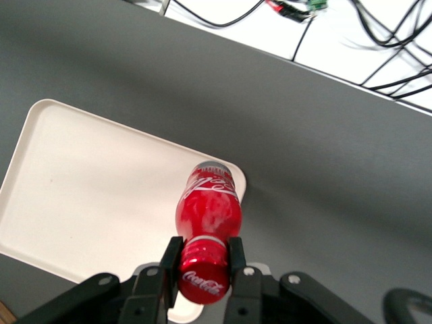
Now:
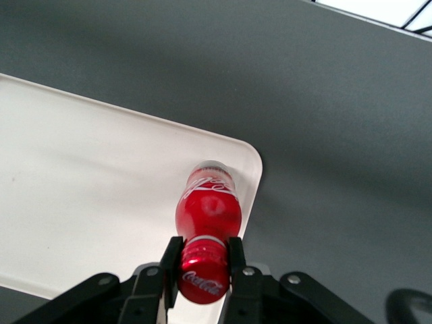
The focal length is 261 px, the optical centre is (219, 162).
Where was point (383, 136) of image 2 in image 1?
[344, 167]
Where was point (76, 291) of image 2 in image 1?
on the gripper
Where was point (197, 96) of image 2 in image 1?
[199, 127]
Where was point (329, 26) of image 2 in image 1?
[304, 80]
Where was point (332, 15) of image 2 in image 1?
[307, 72]
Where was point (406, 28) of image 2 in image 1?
[364, 85]
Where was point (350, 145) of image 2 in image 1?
[318, 173]
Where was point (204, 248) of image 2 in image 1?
moved
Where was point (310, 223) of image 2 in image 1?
[282, 234]
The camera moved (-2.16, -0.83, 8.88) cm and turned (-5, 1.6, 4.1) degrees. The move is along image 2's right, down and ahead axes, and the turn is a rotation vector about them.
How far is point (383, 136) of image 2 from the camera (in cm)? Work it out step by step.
Match in image 1: (344, 167)
Lens distortion: small
Corrected for the turn = (344, 167) rotated by (5, -1.6, -4.1) degrees = (335, 136)
Disparity in x = 335 − 383 = -48 px
Pixels from centre = 335 − 219 = 116 px
Depth = (focal length × move right − pixels from centre × move ahead) / disparity = (261 × (-2.16) − 116 × 8.88) / (-48) = (-563.76 − 1030.08) / (-48) = -1593.84 / (-48) = 33.2 cm
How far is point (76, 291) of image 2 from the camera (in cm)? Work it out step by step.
Match in image 1: it moves with the camera, so can't triangulate
Depth ≈ 9.6 cm
